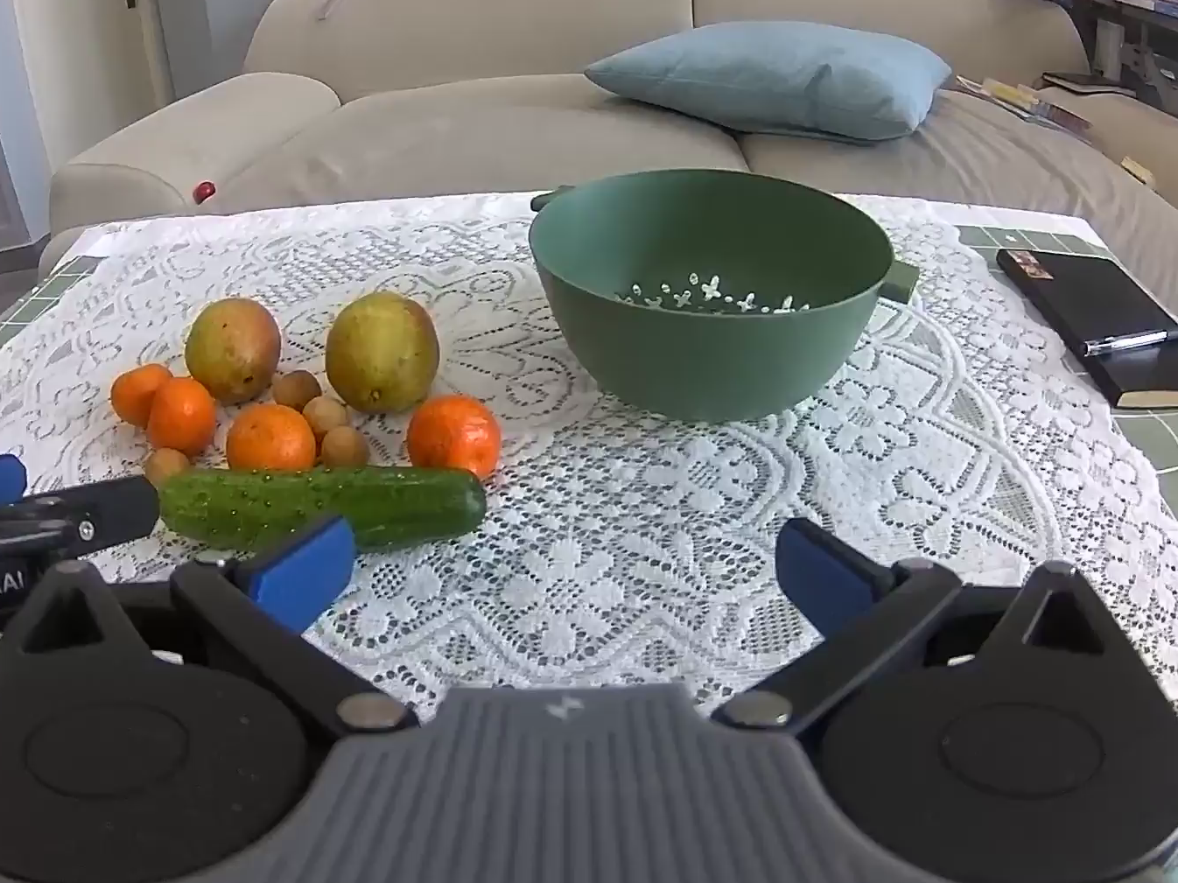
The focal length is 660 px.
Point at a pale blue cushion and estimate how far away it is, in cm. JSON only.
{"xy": [787, 78], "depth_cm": 71.3}
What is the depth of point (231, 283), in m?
0.521
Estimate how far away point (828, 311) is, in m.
0.265
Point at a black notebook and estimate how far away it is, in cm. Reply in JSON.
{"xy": [1093, 303], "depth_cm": 39.0}
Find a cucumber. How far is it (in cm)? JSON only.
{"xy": [248, 512], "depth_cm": 25.3}
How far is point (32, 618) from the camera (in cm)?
6.0
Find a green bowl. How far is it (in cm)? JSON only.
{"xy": [704, 255], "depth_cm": 43.6}
